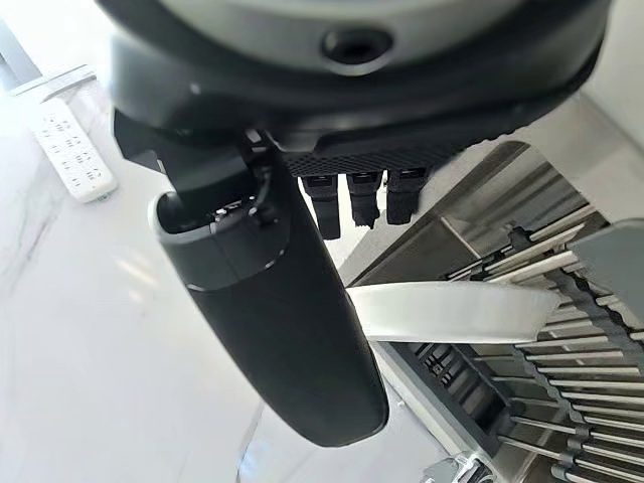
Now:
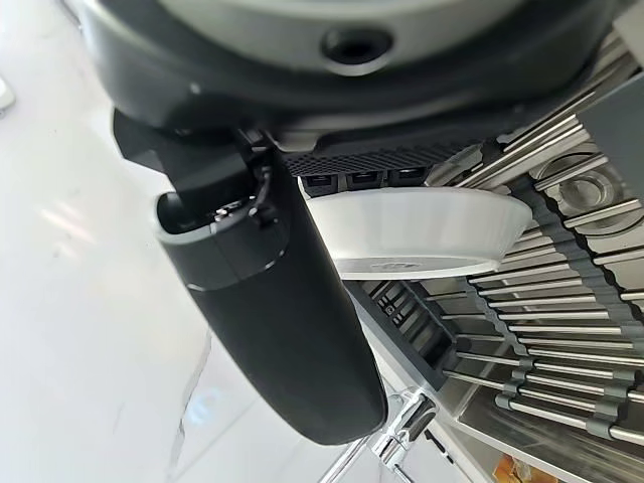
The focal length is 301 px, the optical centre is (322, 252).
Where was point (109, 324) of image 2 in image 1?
[177, 374]
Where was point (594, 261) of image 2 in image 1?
[630, 336]
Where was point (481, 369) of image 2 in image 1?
[538, 437]
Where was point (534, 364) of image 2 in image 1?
[591, 433]
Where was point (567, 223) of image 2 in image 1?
[599, 301]
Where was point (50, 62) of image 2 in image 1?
hidden
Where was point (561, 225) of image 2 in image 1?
[594, 303]
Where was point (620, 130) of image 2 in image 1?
[613, 261]
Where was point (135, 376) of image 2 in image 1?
[197, 425]
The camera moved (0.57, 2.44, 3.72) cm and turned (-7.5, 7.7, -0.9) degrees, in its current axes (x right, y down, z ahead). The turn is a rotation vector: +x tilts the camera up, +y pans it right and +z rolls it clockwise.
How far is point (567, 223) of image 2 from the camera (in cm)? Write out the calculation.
Same point in image 1: (599, 301)
Lens distortion: small
With the camera's turn undone = (599, 301) rotated by (7.5, -7.7, 0.9) degrees = (529, 262)
Shift in y = 262 - 223 = 39 px
Pixels from centre = 262 - 252 = 10 px
Depth = (focal length * move down - pixels from centre * move ahead) / shift = (301 * 2.44 - 10 * 3.72) / 39 = (734.44 - 37.2) / 39 = 697.24 / 39 = 17.9 cm
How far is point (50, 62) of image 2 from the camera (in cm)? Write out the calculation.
Same point in image 1: hidden, so can't triangulate
Depth by eye ~ 43.1 cm
